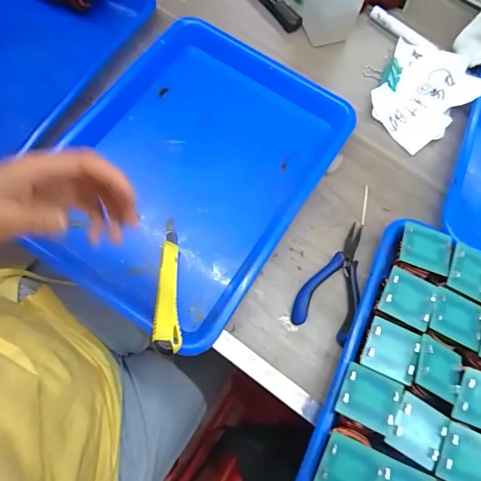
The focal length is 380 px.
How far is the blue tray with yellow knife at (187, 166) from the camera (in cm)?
41.6
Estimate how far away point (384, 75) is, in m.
0.473
